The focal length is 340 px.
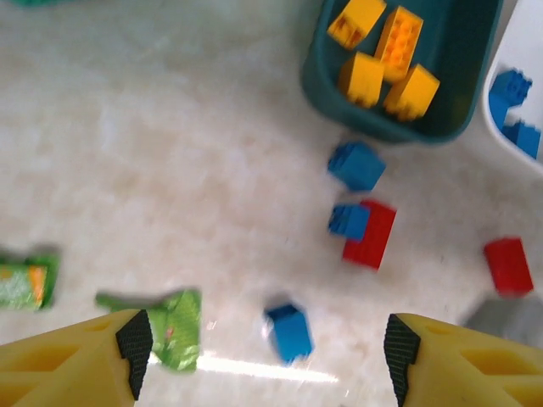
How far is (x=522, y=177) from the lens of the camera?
40.7 cm

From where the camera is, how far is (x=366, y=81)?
1.022 feet

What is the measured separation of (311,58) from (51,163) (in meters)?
0.234

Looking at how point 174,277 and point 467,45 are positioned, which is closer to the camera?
point 174,277

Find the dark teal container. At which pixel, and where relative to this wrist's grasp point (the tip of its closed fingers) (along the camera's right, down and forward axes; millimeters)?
(458,102), offset (185, -135, 225)

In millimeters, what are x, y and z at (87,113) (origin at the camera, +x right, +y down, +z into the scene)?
(-150, -79, 280)

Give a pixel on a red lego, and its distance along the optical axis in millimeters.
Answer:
[507, 264], 370 millimeters

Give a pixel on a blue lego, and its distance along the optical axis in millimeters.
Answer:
(290,332), 291 millimeters

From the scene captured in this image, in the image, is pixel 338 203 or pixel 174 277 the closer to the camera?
pixel 174 277

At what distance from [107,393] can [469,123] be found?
378 mm

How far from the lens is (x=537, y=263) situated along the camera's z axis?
41.2cm

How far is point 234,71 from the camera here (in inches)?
12.34

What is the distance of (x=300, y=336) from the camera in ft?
0.963

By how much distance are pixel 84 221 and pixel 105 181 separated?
3.7 cm

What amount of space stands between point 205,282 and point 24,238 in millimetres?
151

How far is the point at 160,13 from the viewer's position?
0.972 feet

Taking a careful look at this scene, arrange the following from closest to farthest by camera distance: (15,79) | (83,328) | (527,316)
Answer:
1. (83,328)
2. (527,316)
3. (15,79)

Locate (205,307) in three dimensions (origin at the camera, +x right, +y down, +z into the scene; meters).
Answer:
(-0.055, 0.092, 0.303)

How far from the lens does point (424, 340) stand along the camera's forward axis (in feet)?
0.240

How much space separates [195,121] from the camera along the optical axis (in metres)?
0.303
